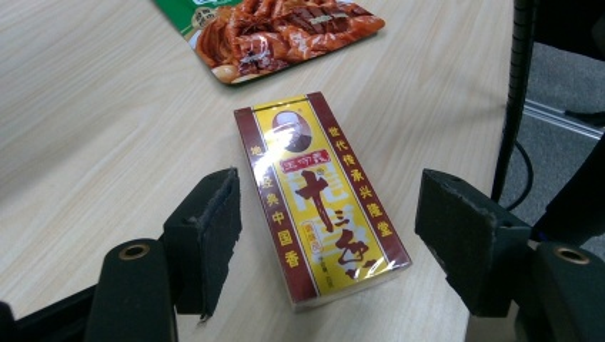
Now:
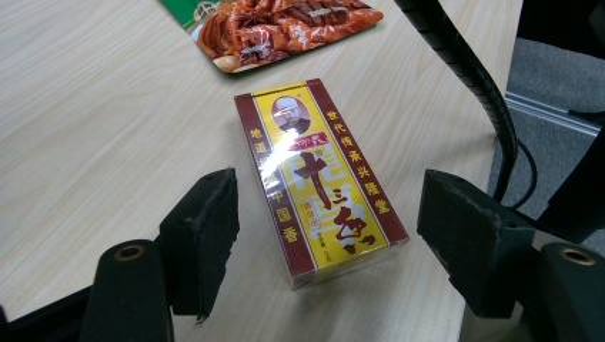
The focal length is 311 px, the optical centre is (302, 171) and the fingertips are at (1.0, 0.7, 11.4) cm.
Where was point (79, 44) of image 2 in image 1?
[74, 50]
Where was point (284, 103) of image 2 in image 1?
[285, 118]
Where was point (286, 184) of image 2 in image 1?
[287, 205]
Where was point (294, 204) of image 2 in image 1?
[295, 227]
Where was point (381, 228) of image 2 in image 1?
[383, 252]
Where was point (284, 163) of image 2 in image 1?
[285, 182]
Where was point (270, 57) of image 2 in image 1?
[270, 67]
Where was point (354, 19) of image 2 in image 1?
[355, 26]
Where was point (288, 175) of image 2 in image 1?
[290, 196]
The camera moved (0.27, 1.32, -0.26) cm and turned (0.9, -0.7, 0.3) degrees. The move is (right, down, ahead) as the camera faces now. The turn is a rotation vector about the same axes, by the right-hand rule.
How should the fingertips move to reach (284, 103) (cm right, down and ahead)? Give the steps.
In image 1: (285, 118)
Lens distortion: small
With the camera's turn undone = (285, 118) rotated by (-0.9, 0.7, -0.3) degrees = (289, 123)
Parallax in y = 123 - 103 = 20 px
Pixels from centre = 123 - 171 = -48 px
Depth = (focal length * move down - pixels from centre * move ahead) / parallax = (311 * 1.32 - (-48) * (-0.26)) / 20 = (410.52 - 12.48) / 20 = 398.04 / 20 = 19.9 cm
Right of the camera = (x - centre x) * depth / focal length = (284 - 302) * 19.9 / 311 = -1.2 cm
Down from the camera = (y - centre y) * depth / focal length = (103 - 171) * 19.9 / 311 = -4.4 cm
Offset = (right, down, depth) - fingertips = (-1.2, -4.4, 19.9) - (1.0, 0.7, 11.4) = (-2.2, -5.1, 8.5) cm
Would the fingertips close on that exact spot? no
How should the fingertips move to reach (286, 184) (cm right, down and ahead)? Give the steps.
In image 1: (287, 205)
Lens distortion: small
With the camera's turn undone = (287, 205) rotated by (-0.9, 0.7, -0.3) degrees = (291, 210)
Parallax in y = 210 - 184 = 26 px
Pixels from centre = 210 - 171 = 39 px
Depth = (focal length * move down - pixels from centre * move ahead) / parallax = (311 * 1.32 - 39 * (-0.26)) / 26 = (410.52 - (-10.14)) / 26 = 420.66 / 26 = 16.2 cm
Right of the camera = (x - centre x) * depth / focal length = (286 - 302) * 16.2 / 311 = -0.8 cm
Down from the camera = (y - centre y) * depth / focal length = (184 - 171) * 16.2 / 311 = 0.7 cm
Offset = (right, down, depth) - fingertips = (-0.8, 0.7, 16.2) - (1.0, 0.7, 11.4) = (-1.8, 0.0, 4.8) cm
Would the fingertips close on that exact spot? no
